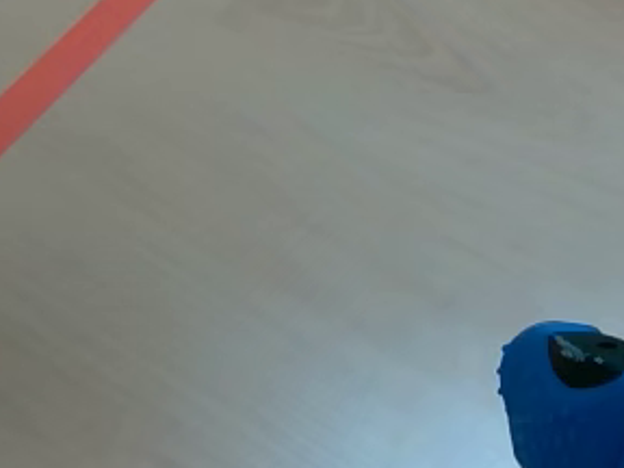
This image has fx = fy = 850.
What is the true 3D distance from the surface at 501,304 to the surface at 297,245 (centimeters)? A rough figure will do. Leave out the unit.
9

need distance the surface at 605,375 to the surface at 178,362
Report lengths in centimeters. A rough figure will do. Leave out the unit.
23

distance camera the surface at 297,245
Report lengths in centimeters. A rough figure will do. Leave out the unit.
35

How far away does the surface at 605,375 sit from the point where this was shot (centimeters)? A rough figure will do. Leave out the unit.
10

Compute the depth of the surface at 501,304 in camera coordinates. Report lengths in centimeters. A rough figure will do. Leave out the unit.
35

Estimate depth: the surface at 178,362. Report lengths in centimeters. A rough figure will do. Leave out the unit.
31

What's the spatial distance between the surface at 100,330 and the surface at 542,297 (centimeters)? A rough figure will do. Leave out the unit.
18

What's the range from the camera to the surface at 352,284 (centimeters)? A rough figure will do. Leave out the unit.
34

